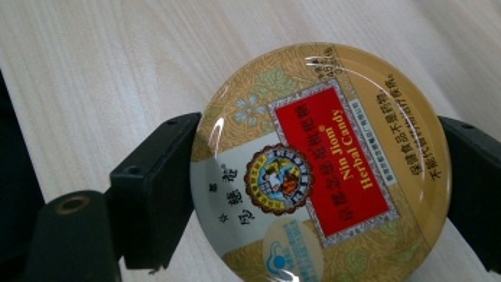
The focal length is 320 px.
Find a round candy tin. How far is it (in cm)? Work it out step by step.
Pixel: (322, 167)
Opposite edges: (192, 161), (448, 161)
Apparent span = 448 - 192 = 256 px
True span: about 5.9 cm
Distance = focal length * true span / apparent span = 320 * 5.9 / 256 = 7.4 cm
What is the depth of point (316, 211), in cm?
6.9
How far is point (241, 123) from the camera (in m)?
0.074
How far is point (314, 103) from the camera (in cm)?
7.5
